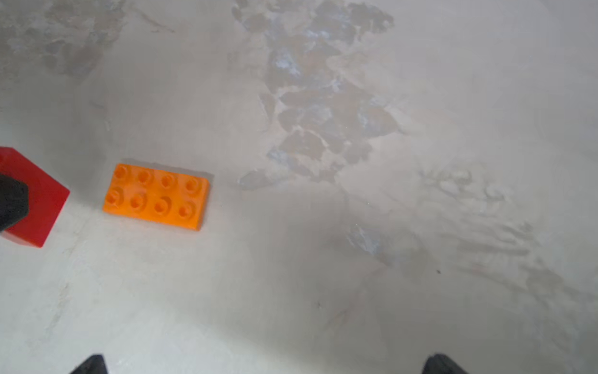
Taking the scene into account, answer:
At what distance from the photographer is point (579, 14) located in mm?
272

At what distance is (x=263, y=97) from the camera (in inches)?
9.40

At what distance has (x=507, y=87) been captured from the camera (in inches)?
9.78

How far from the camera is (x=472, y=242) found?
8.29 inches

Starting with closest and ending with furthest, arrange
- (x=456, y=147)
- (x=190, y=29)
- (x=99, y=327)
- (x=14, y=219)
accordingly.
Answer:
(x=14, y=219) < (x=99, y=327) < (x=456, y=147) < (x=190, y=29)

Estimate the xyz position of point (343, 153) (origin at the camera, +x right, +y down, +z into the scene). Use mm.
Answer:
(29, -21, 226)

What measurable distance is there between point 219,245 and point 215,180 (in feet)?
0.139

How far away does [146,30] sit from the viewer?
0.840ft

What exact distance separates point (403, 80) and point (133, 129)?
20.1cm

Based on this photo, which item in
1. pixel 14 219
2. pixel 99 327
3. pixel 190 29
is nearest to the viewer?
pixel 14 219

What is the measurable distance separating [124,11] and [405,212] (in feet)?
0.876

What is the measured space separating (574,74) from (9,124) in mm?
418

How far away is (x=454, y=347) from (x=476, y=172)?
0.103 meters

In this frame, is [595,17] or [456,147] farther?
[595,17]

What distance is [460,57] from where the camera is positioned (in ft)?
0.837

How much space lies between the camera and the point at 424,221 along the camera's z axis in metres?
0.213

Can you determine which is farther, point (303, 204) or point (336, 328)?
point (303, 204)

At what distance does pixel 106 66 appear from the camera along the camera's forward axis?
24.4 cm

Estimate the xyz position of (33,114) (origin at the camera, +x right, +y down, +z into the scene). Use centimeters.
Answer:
(-20.4, -5.2, 23.0)

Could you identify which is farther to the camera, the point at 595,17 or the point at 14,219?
the point at 595,17

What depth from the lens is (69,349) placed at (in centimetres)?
17.9

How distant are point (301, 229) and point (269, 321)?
0.182 feet

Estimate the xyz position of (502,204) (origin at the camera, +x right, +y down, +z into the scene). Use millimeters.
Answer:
(127, 11, 219)
